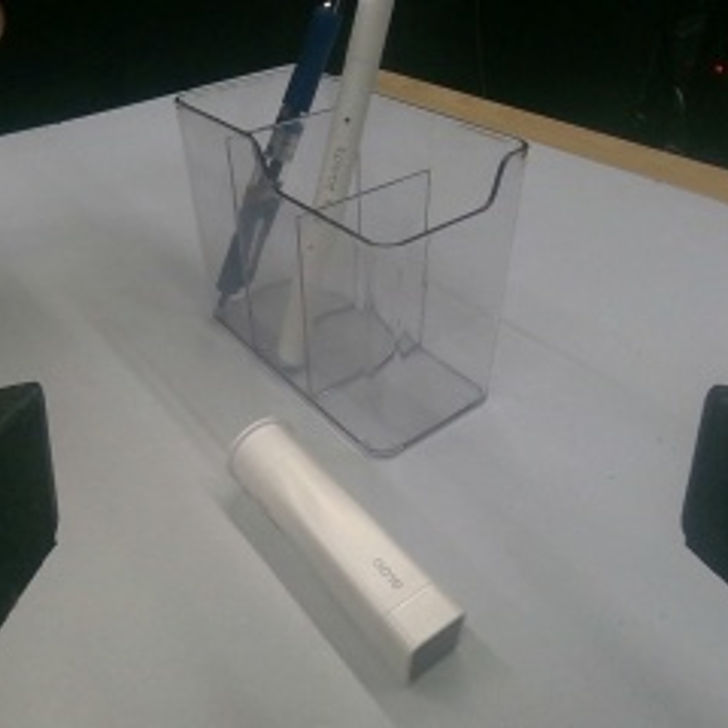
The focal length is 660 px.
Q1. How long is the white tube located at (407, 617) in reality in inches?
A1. close to 3.5 in

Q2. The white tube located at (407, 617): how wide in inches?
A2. About 0.8 in, judging by the image.

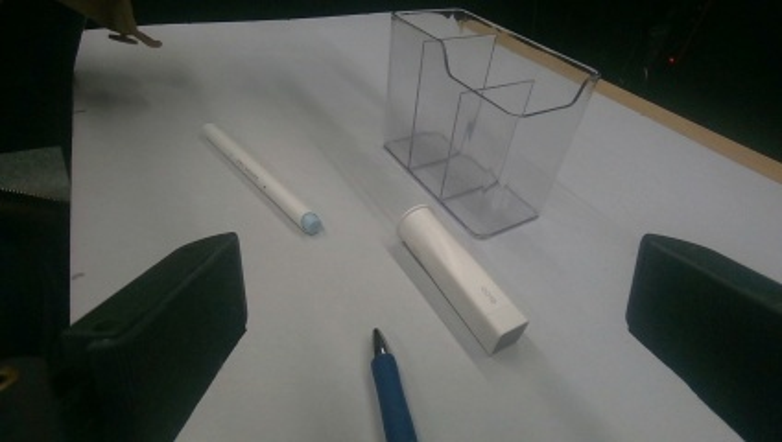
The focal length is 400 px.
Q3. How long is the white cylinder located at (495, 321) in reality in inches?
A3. close to 3.5 in

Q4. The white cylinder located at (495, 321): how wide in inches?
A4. About 0.9 in, judging by the image.

